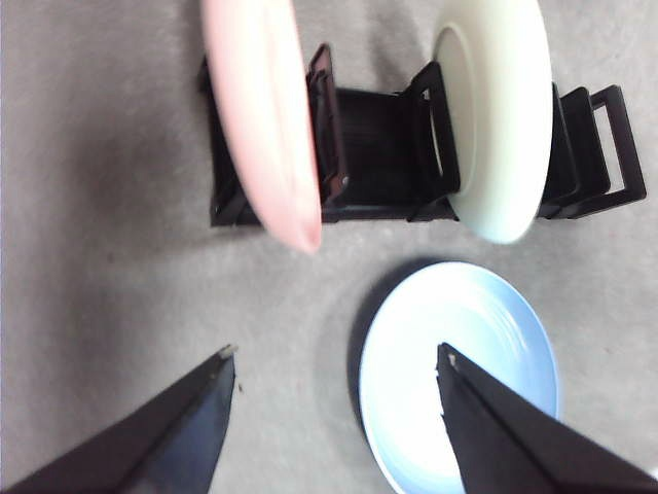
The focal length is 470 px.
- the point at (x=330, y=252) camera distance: 0.380 m
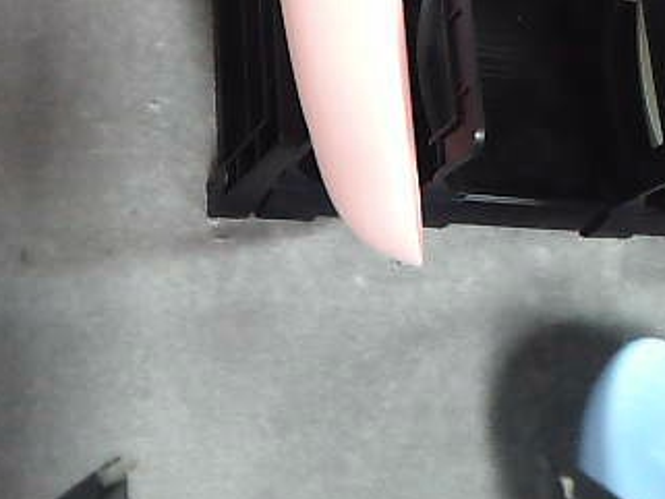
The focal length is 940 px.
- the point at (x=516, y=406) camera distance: 0.388 m
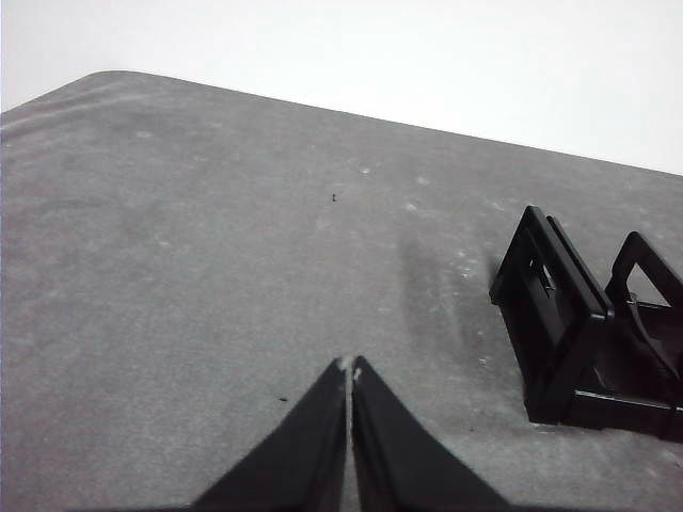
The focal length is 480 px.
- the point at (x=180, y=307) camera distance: 0.303 m
